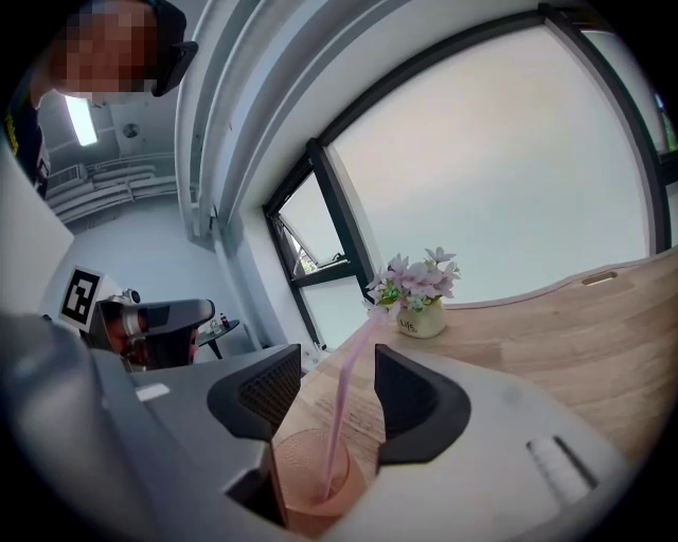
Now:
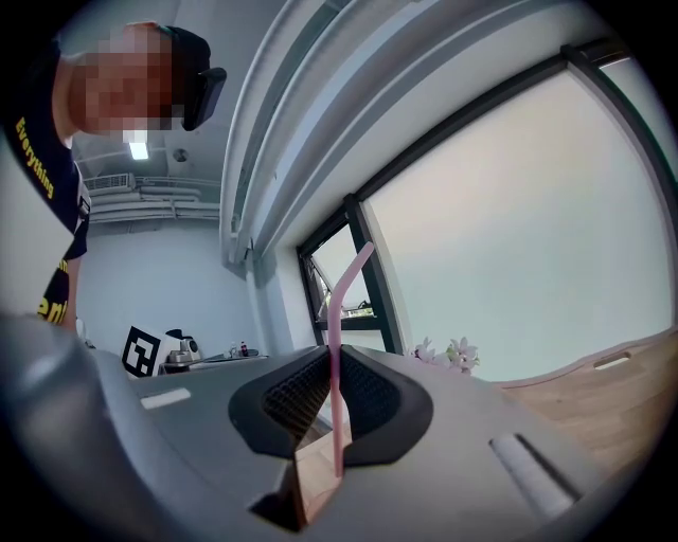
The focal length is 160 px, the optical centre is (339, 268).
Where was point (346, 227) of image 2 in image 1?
[312, 174]
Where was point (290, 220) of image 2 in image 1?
[251, 175]
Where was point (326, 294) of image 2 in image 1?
[299, 251]
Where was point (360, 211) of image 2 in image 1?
[325, 156]
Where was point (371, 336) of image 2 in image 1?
[347, 283]
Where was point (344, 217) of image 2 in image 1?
[308, 164]
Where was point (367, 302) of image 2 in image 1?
[340, 253]
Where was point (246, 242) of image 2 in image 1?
[208, 211]
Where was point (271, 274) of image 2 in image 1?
[240, 240]
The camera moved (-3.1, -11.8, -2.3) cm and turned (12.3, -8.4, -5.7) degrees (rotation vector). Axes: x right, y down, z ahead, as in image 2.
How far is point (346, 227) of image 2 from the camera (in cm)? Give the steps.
In image 1: (312, 174)
Lens distortion: too large to triangulate
Estimated depth ~ 124.8 cm
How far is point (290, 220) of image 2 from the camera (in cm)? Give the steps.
In image 1: (251, 175)
Lens distortion: too large to triangulate
Estimated depth ~ 124.3 cm
